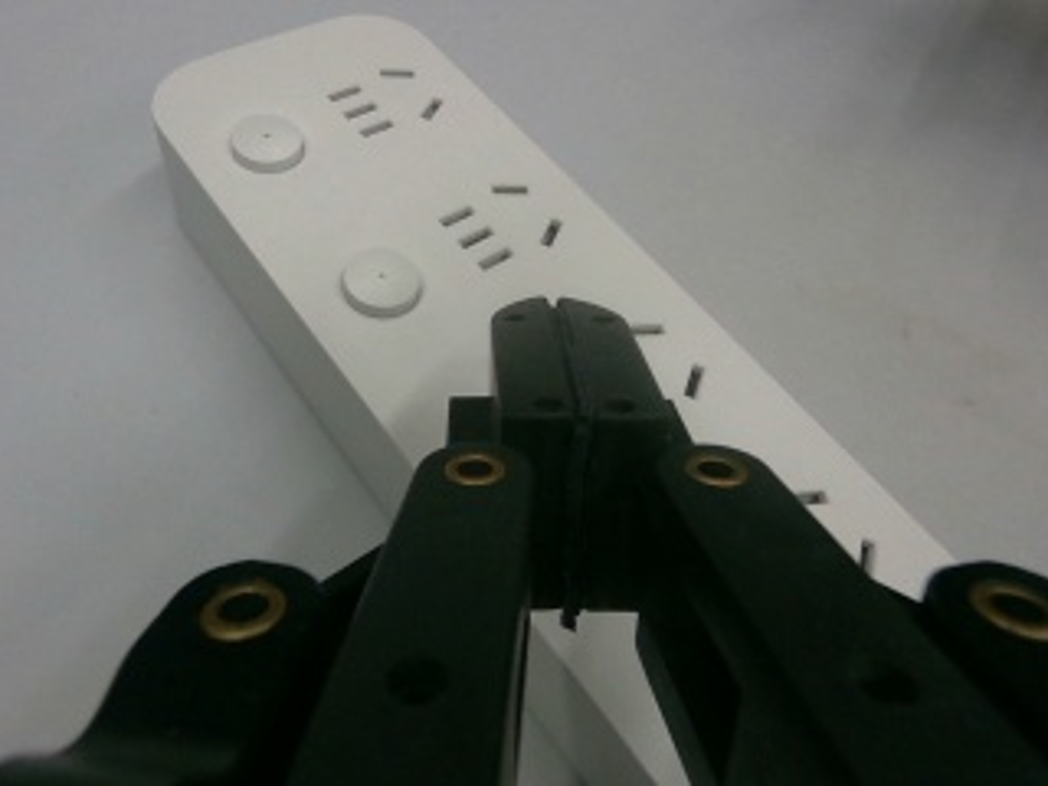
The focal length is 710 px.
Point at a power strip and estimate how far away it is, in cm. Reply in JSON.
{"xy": [381, 214], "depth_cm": 14.1}
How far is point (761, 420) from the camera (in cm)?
13.0
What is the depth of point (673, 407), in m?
0.090
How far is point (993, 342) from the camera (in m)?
0.191
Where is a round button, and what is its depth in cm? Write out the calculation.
Pixel: (266, 139)
Endpoints: (230, 144), (302, 144)
Size in the image = 302 - 230 = 72 px
Actual size ≈ 1.4 cm
Depth = focal length × actual size / size in the image = 710 × 1.4 / 72 = 13.8 cm
